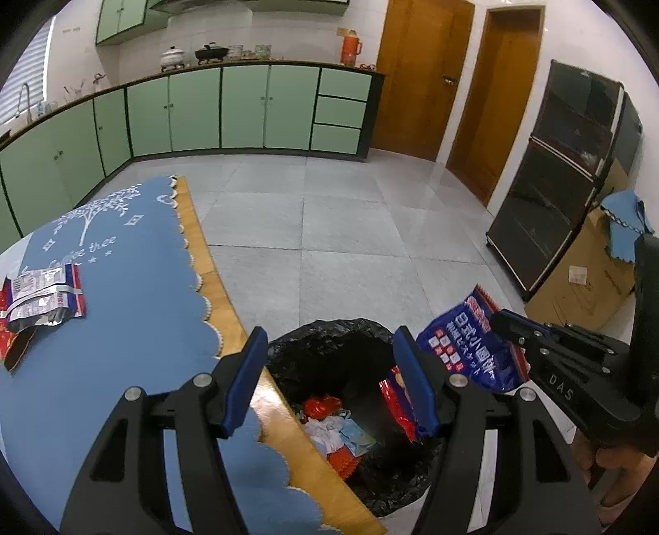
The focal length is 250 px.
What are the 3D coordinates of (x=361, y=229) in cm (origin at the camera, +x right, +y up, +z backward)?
(14.4, 19.8, -122.3)

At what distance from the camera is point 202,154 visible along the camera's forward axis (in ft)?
5.764

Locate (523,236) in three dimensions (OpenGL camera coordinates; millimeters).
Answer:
(984, 171, -1015)

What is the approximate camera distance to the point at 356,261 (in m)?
1.049

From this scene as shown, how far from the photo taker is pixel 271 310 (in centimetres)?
81.1

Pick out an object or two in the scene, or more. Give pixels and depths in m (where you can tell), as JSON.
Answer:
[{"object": "black-lined trash bin", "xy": [330, 342], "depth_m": 0.436}, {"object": "red foil wrapper", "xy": [398, 405]}]

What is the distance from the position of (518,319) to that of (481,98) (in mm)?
2736

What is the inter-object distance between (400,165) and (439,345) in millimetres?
2211

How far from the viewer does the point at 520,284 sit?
40.74 inches

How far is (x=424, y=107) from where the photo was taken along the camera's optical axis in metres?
2.052

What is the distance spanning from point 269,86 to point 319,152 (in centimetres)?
68.1

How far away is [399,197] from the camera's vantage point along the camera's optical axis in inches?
62.05

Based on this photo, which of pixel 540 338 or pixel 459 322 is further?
pixel 459 322

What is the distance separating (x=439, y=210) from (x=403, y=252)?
635mm

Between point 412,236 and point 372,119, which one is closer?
point 412,236

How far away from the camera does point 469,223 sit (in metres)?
1.499

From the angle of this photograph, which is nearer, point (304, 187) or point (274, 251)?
point (274, 251)

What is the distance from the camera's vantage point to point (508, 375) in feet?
0.469
